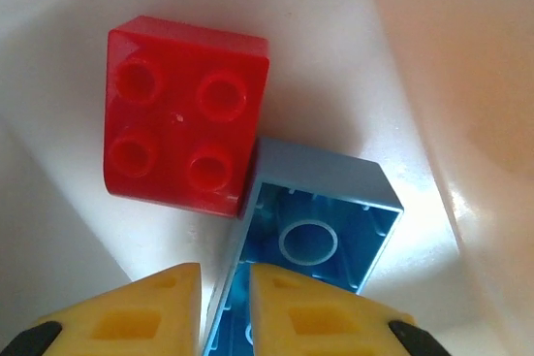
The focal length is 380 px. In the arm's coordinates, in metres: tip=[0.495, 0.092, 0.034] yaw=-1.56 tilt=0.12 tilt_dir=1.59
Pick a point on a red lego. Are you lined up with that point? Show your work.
Red lego: at (180, 119)
Spot straight below the gripper: (226, 277)
Error right in the picture ~ -0.010 m
Error up in the picture ~ 0.040 m
Picture right, in the arm's axes = (cos(yaw), sin(yaw)) = (cos(-1.56), sin(-1.56)) = (0.011, -1.000)
Picture up, in the arm's axes = (-sin(yaw), cos(yaw)) = (1.000, 0.011)
Move = error right * picture right + error up * picture up = -0.010 * (0.011, -1.000) + 0.040 * (1.000, 0.011) = (0.040, 0.010) m
Target = tip + move = (0.495, 0.092) + (0.040, 0.010) = (0.535, 0.102) m
Distance to move = sqrt(0.040**2 + 0.010**2) = 0.041 m
Lined up (within 0.02 m)? 0.041 >= 0.02, so no
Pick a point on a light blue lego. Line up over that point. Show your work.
Light blue lego: at (321, 216)
Spot straight below the gripper: (226, 277)
Error right in the picture ~ 0.021 m
Error up in the picture ~ 0.018 m
Picture right, in the arm's axes = (cos(yaw), sin(yaw)) = (cos(-1.56), sin(-1.56)) = (0.011, -1.000)
Picture up, in the arm's axes = (-sin(yaw), cos(yaw)) = (1.000, 0.011)
Move = error right * picture right + error up * picture up = 0.021 * (0.011, -1.000) + 0.018 * (1.000, 0.011) = (0.018, -0.021) m
Target = tip + move = (0.495, 0.092) + (0.018, -0.021) = (0.513, 0.071) m
Distance to move = sqrt(0.018**2 + (-0.021)**2) = 0.028 m
Already lined up (within 0.02 m)? 0.028 >= 0.02, so no
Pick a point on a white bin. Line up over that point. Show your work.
White bin: at (11, 13)
Spot straight below the gripper: (226, 277)
Error right in the picture ~ -0.055 m
Error up in the picture ~ 0.058 m
Picture right, in the arm's axes = (cos(yaw), sin(yaw)) = (cos(-1.56), sin(-1.56)) = (0.011, -1.000)
Picture up, in the arm's axes = (-sin(yaw), cos(yaw)) = (1.000, 0.011)
Move = error right * picture right + error up * picture up = -0.055 * (0.011, -1.000) + 0.058 * (1.000, 0.011) = (0.057, 0.056) m
Target = tip + move = (0.495, 0.092) + (0.057, 0.056) = (0.552, 0.148) m
Distance to move = sqrt(0.057**2 + 0.056**2) = 0.080 m
Already lined up (within 0.02 m)? 0.080 >= 0.02, so no
